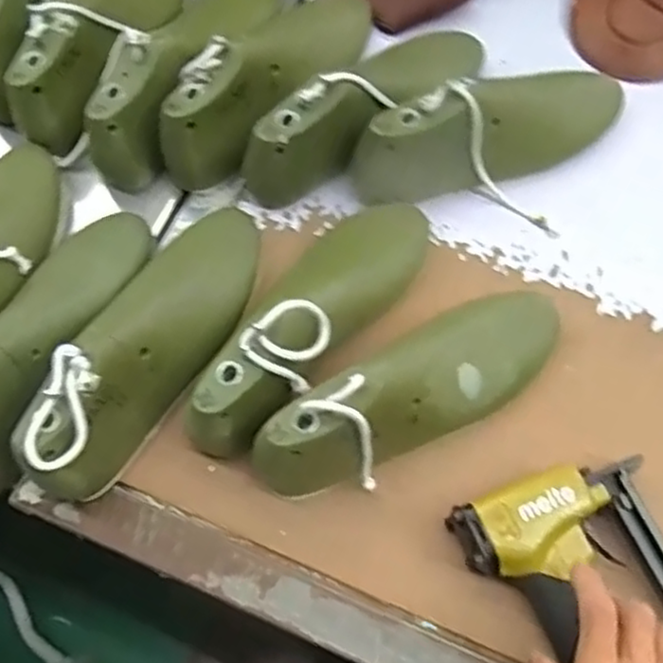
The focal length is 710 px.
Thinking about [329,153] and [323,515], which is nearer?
[323,515]

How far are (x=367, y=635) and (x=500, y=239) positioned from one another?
0.334 meters

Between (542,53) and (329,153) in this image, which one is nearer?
(329,153)

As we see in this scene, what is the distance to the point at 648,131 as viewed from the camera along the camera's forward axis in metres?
0.639

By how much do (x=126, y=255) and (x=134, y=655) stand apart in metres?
1.116

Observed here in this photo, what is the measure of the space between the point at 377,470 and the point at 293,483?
6.6cm

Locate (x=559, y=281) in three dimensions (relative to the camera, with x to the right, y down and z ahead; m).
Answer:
(0.192, -0.042, 0.593)

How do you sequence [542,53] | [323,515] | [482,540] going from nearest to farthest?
[482,540] < [323,515] < [542,53]

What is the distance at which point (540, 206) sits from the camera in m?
0.614

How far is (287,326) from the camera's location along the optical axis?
1.562ft

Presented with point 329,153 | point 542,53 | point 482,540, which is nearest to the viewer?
point 482,540

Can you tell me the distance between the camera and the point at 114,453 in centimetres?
50.9

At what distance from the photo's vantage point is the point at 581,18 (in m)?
0.688

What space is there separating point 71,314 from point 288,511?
223 millimetres

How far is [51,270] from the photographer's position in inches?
22.29

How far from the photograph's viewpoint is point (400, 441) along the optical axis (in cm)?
50.8

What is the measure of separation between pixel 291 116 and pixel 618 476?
1.190ft

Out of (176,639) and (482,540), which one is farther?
(176,639)

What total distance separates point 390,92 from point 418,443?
0.337m

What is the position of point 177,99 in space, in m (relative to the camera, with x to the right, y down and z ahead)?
(-0.123, -0.186, 0.566)

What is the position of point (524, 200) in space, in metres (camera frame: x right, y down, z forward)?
(0.168, -0.115, 0.616)

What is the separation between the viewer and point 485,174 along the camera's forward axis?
0.599 meters

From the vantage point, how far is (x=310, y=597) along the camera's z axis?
0.498 meters
